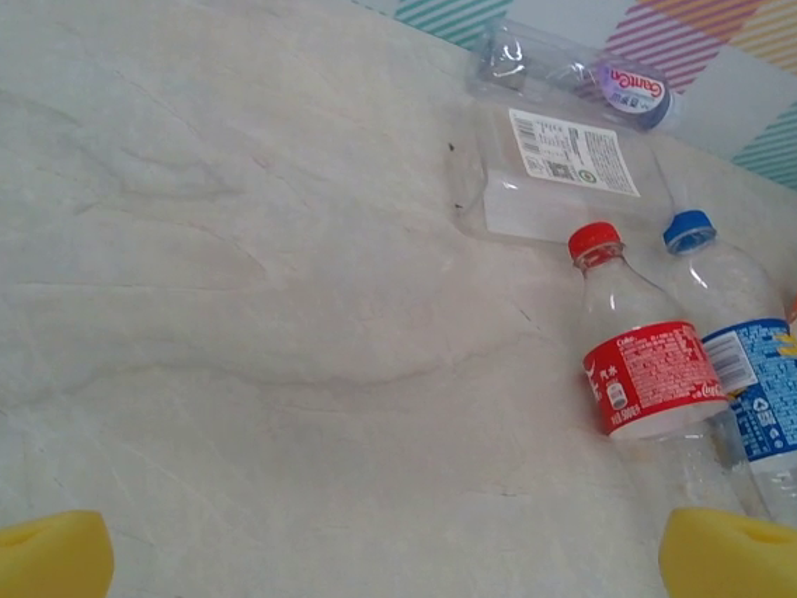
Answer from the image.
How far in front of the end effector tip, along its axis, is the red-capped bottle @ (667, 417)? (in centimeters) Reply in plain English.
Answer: The approach-axis offset between the TCP and the red-capped bottle @ (667, 417) is 16.3 centimeters.
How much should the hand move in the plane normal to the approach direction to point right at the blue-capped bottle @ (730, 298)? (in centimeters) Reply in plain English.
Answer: In the tool frame, pointing the fingers straight at the blue-capped bottle @ (730, 298) calls for a shift of 21.6 centimeters right and 5.7 centimeters down.
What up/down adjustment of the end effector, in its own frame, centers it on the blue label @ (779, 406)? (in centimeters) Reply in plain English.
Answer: For the arm to point straight at the blue label @ (779, 406), its up/down shift in the gripper's own frame is 9.5 centimeters down.
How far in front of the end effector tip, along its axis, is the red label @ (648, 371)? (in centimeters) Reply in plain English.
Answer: The approach-axis offset between the TCP and the red label @ (648, 371) is 17.3 centimeters.
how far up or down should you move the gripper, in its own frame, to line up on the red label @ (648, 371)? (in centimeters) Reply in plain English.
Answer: For the arm to point straight at the red label @ (648, 371), its up/down shift in the gripper frame is 6.8 centimeters down.
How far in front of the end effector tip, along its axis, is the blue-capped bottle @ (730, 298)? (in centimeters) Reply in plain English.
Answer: The approach-axis offset between the TCP and the blue-capped bottle @ (730, 298) is 24.4 centimeters.
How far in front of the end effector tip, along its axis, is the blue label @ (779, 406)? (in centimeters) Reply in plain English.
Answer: The approach-axis offset between the TCP and the blue label @ (779, 406) is 18.1 centimeters.
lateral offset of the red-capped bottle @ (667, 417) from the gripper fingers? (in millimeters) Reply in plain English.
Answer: To line the gripper up with the red-capped bottle @ (667, 417), it needs to move 145 millimeters right.
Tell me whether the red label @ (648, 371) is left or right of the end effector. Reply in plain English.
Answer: Relative to the gripper, the red label @ (648, 371) is on the right.
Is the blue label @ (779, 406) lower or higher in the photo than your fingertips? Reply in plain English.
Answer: The blue label @ (779, 406) is higher in the photo.
